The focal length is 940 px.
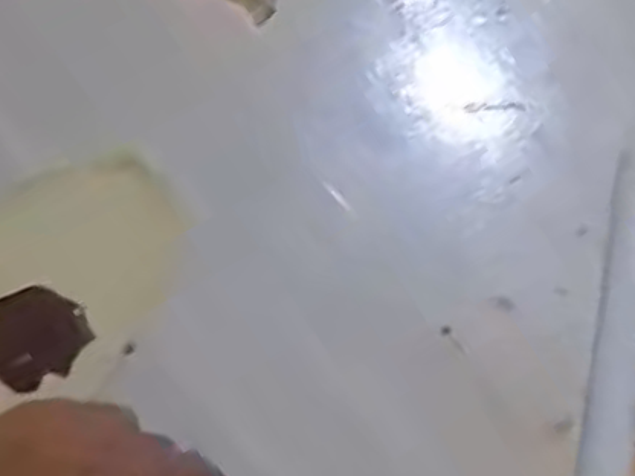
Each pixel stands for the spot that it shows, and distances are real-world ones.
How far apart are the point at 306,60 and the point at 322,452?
0.635 feet

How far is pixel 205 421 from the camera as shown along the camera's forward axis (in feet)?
1.488

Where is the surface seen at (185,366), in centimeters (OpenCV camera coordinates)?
(-5.7, 5.9, 45.3)

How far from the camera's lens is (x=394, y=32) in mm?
476

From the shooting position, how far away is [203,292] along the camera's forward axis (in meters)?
0.461

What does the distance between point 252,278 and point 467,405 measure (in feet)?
0.391

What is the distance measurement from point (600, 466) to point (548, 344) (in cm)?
6.1

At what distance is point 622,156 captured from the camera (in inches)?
17.25

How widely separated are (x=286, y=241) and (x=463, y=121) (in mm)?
105

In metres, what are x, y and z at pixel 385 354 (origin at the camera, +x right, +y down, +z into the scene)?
(0.034, 0.056, 0.452)

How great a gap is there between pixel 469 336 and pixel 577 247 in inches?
2.65

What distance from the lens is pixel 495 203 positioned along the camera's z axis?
0.449m

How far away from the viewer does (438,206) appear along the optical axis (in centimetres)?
45.5

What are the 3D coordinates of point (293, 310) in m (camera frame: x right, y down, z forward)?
(-0.009, 0.034, 0.457)

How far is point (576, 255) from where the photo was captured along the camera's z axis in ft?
1.434

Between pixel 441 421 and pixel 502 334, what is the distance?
5.1 cm

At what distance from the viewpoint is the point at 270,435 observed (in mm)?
457

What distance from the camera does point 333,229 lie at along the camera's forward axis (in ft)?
1.524
